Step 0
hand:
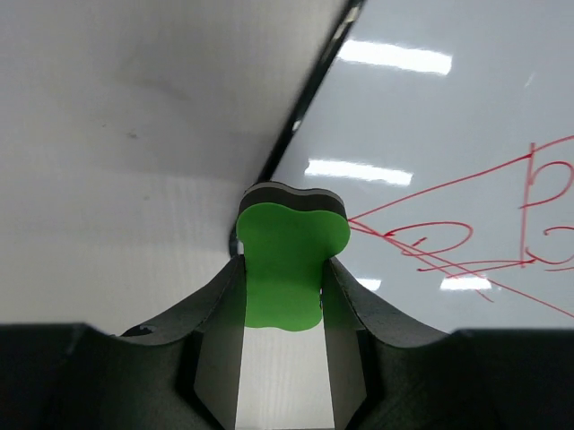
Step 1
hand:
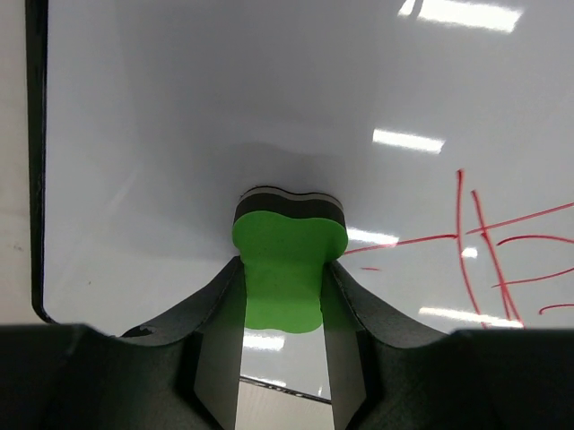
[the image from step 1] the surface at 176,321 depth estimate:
3.2 in
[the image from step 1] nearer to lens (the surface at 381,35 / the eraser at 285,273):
The surface at 381,35
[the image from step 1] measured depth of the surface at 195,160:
5.1 in
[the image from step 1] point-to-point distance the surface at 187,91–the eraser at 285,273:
3.0 in
